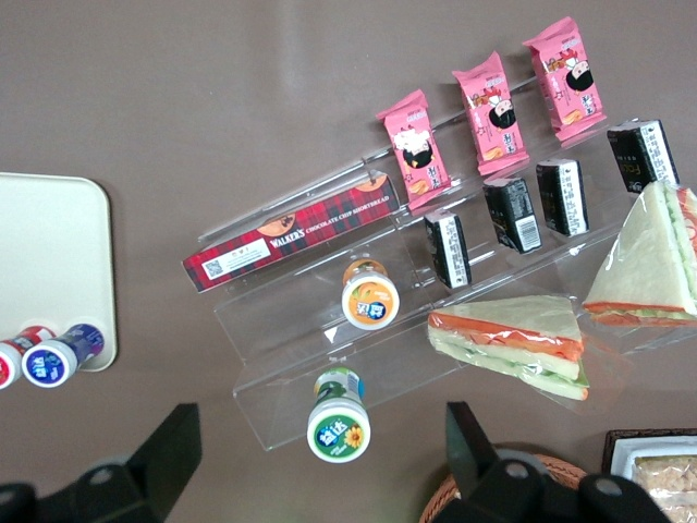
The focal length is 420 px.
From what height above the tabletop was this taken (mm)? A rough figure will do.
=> 551
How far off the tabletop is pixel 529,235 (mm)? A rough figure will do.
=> 143
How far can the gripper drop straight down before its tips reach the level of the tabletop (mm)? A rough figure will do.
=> 410
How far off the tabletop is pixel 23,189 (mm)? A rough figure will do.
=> 0
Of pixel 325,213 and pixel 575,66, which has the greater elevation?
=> pixel 325,213
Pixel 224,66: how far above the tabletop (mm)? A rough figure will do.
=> 0
